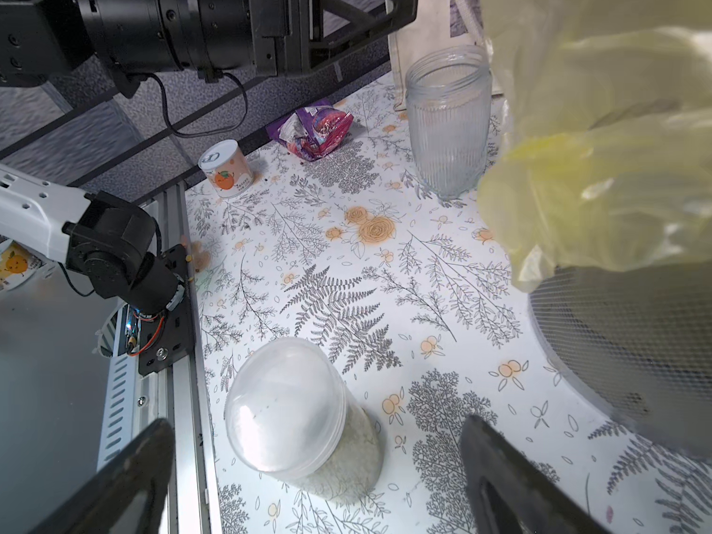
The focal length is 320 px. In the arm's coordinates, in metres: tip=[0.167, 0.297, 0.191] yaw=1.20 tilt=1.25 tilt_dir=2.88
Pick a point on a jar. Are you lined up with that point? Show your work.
Jar: pixel (450, 82)
Going straight down, the gripper lands at: (400, 520)
Offset right in the picture: about 0.124 m
Offset up in the picture: about 0.306 m
Picture right, in the arm's axes = (cos(yaw), sin(yaw)) = (cos(1.20), sin(1.20)) = (0.362, 0.932)
Picture up, in the arm's axes = (-sin(yaw), cos(yaw)) = (-0.932, 0.362)
Move = offset right * picture right + offset up * picture up = 0.124 * (0.362, 0.932) + 0.306 * (-0.932, 0.362) = (-0.240, 0.226) m
Target = tip + move = (0.167, 0.297) + (-0.240, 0.226) = (-0.073, 0.523) m
Length of the move = sqrt((-0.240)^2 + 0.226^2) = 0.330 m
Lined up (within 0.02 m)? 0.330 >= 0.02, so no
